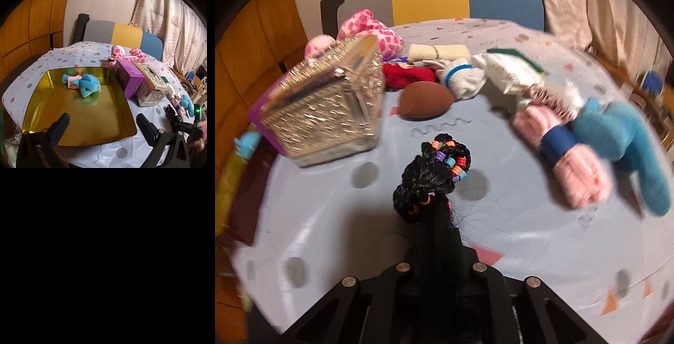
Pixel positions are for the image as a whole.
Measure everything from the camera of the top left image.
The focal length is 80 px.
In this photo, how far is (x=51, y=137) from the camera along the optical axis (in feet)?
0.18

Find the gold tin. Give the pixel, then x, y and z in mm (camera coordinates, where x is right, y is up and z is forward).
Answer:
(39, 90), at (-223, -1, 213)

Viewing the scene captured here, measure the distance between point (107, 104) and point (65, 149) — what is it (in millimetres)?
189

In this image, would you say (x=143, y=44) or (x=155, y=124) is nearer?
(x=155, y=124)

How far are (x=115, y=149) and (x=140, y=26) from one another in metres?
1.38

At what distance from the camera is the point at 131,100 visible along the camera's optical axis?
0.938ft

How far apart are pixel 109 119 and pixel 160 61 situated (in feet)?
3.61

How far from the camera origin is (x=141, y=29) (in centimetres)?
82.0

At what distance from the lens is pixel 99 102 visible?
25.7 cm

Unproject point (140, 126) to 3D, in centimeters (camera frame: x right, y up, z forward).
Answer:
(5.1, -4.9, 9.1)

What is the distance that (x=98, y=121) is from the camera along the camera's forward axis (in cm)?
21.0

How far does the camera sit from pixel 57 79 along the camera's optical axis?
311 millimetres

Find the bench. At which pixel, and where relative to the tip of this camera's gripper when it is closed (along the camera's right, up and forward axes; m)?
(99, 31), offset (-0.048, 0.796, 0.688)

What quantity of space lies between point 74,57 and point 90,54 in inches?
5.12

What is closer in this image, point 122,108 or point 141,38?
point 122,108

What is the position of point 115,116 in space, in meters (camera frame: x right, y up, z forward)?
(0.038, -0.078, 0.228)

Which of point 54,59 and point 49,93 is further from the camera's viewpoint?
point 54,59

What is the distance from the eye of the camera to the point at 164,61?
0.87m

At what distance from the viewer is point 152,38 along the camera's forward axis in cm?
75.5

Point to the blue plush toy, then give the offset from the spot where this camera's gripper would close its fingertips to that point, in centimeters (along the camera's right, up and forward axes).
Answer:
[88,86], offset (-4.3, 4.7, 10.7)
